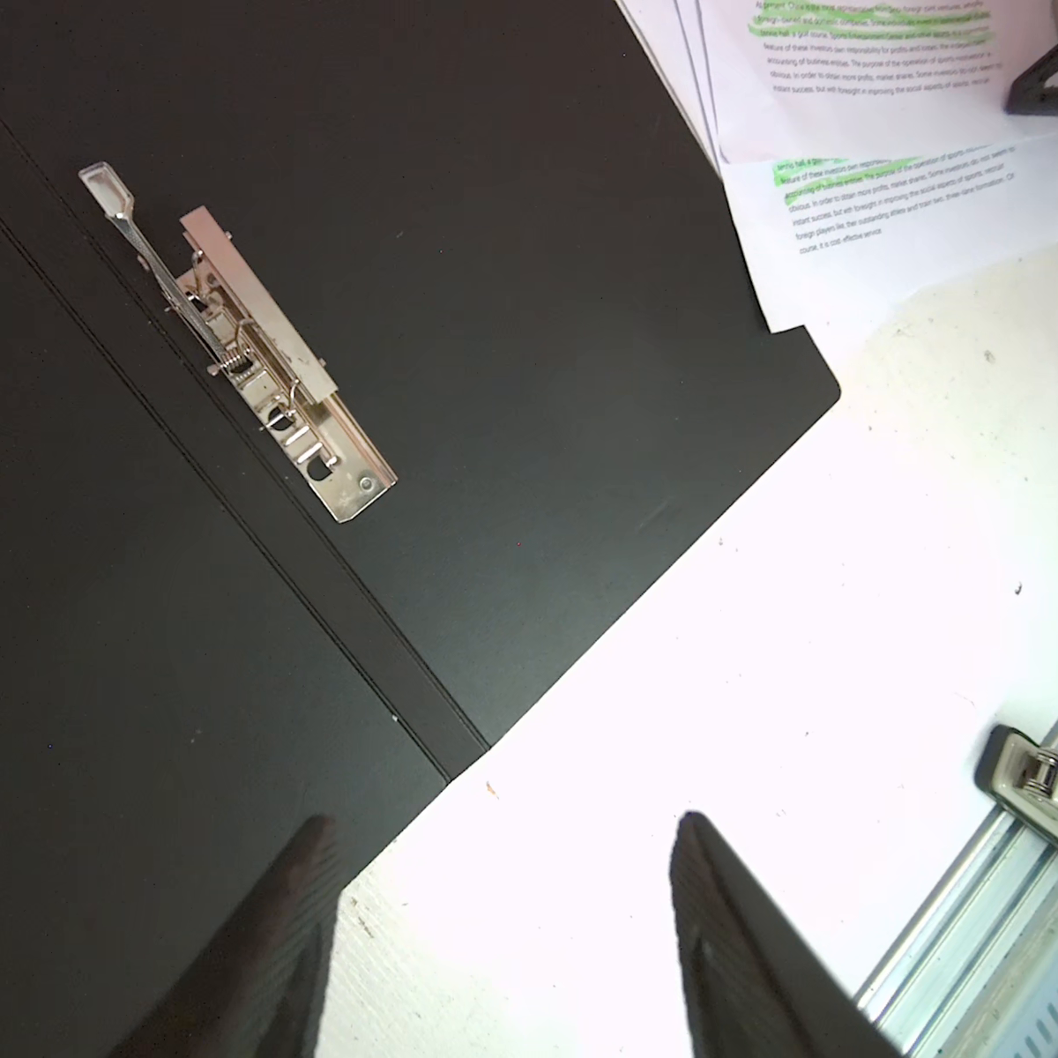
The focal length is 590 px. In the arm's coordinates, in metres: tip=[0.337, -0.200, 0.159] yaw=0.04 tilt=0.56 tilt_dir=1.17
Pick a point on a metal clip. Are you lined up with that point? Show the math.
Metal clip: pixel (219, 295)
Where the gripper would land: (394, 672)
Gap right in the image: about -0.065 m
Gap up in the image: about 0.134 m
Image right, in the arm's axes = (cos(yaw), sin(yaw)) = (cos(0.04), sin(0.04)) = (0.999, 0.040)
Image up, in the arm's axes = (-sin(yaw), cos(yaw)) = (-0.040, 0.999)
Move = gap right * image right + gap up * image up = -0.065 * (0.999, 0.040) + 0.134 * (-0.040, 0.999) = (-0.070, 0.131) m
Target = tip + move = (0.337, -0.200) + (-0.070, 0.131) = (0.267, -0.069) m
Distance to move = sqrt((-0.070)^2 + 0.131^2) = 0.149 m
Lined up (within 0.02 m)? 0.149 >= 0.02, so no
